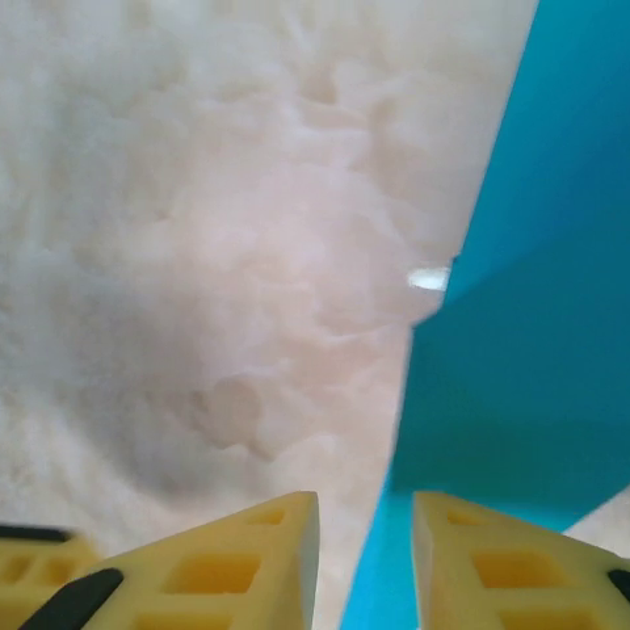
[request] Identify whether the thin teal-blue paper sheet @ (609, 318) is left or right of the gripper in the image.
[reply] right
